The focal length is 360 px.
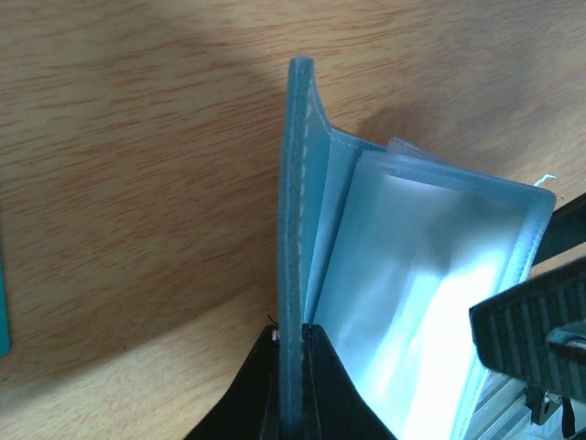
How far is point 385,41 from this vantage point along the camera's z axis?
0.380 ft

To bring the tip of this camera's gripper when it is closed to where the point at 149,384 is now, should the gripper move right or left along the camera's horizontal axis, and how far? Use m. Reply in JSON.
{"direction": "left", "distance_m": 0.042}

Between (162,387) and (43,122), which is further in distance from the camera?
(162,387)

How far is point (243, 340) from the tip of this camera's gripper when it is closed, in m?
0.029

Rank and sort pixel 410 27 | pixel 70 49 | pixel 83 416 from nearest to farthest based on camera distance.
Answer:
pixel 70 49
pixel 83 416
pixel 410 27

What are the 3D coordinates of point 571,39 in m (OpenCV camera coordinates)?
(0.136, -0.086, 0.172)

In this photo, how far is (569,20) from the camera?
16.6 centimetres

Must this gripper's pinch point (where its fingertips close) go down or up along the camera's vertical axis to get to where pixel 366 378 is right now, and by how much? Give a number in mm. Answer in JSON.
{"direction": "down", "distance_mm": 19}

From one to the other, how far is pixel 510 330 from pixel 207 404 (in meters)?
0.094

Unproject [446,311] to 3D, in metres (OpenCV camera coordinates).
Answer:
(0.048, 0.029, 0.110)

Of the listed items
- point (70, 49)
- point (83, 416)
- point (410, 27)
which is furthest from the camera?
point (410, 27)

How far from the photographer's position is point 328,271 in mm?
116

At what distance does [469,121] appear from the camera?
14.9 centimetres

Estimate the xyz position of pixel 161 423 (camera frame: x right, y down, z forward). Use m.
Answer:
(-0.040, 0.064, 0.111)

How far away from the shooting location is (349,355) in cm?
11.7

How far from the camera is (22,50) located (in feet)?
0.233

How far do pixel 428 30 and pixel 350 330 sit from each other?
0.106 meters

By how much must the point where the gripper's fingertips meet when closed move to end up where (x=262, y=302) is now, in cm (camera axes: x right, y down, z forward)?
(-1.0, -0.6, 2.3)

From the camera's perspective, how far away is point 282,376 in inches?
2.83

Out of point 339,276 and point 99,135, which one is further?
point 339,276

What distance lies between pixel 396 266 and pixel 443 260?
1.4 cm

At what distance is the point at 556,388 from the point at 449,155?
0.094 m

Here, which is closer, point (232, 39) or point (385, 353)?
point (232, 39)

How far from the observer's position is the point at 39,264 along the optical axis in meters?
0.083

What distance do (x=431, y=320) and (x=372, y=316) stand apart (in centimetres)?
1.8

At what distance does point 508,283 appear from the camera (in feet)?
0.343

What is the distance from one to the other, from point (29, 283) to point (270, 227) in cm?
6.3
